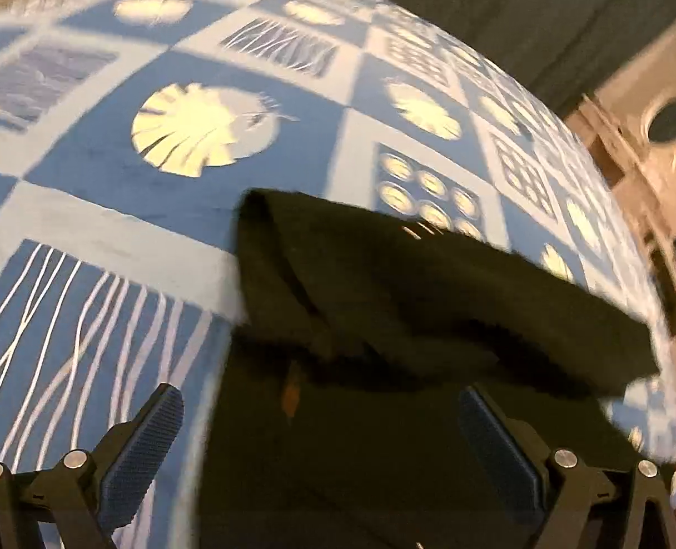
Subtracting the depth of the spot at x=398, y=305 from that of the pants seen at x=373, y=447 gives -4.8 cm.
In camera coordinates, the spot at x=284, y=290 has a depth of 19.7 cm.
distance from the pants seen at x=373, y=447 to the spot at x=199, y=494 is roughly 9.7 cm
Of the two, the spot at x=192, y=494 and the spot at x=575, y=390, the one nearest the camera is the spot at x=192, y=494.
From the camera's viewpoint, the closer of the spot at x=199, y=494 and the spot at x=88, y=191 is the spot at x=199, y=494.
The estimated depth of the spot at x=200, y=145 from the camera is 24.1 cm.
